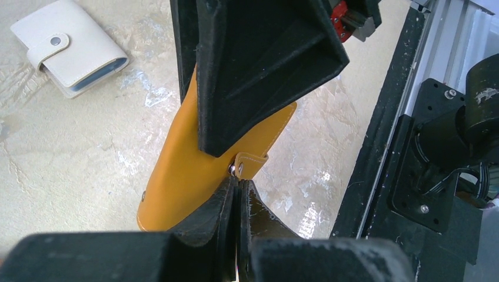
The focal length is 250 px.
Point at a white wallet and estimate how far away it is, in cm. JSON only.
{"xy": [73, 51], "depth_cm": 27.2}
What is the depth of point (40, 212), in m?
0.240
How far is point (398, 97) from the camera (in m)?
0.352
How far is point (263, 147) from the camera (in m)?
0.160
